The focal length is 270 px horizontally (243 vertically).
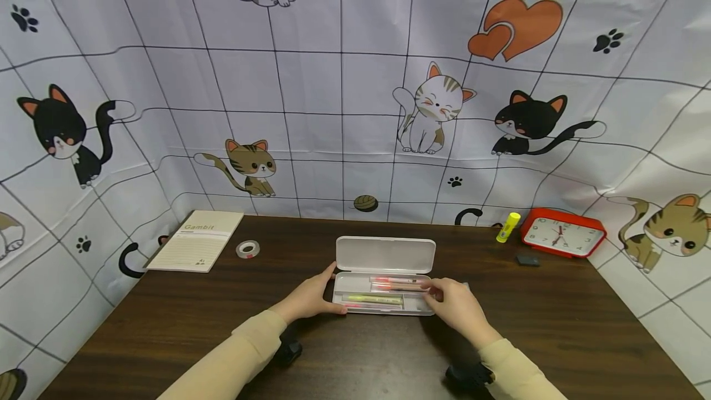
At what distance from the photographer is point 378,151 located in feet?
1.973

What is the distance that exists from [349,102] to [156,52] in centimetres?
36.2

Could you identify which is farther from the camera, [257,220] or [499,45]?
[257,220]

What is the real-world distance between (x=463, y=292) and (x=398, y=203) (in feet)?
1.000

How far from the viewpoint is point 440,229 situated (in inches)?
28.47

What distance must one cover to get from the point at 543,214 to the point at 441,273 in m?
0.286

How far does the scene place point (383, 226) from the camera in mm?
731

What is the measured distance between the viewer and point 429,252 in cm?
54.8

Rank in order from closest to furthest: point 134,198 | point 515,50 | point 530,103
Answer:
point 515,50 < point 530,103 < point 134,198

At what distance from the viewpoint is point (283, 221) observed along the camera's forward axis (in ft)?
2.365

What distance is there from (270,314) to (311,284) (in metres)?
0.092

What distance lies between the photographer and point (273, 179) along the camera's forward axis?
652 mm

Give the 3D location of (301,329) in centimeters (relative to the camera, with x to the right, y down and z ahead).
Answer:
(-10.5, 26.1, 48.5)

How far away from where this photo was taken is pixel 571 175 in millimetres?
566

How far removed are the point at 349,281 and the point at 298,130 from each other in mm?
369

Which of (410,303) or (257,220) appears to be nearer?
(410,303)

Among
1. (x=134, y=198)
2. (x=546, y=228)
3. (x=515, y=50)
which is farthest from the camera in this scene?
(x=546, y=228)

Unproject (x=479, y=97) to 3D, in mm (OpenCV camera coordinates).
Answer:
(235, -222, 522)

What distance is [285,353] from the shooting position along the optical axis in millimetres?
416

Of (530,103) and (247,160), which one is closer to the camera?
(530,103)

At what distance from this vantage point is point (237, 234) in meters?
0.670

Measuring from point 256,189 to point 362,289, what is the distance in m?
0.374

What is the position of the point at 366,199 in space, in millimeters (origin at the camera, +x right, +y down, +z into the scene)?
(17, -2, 680)
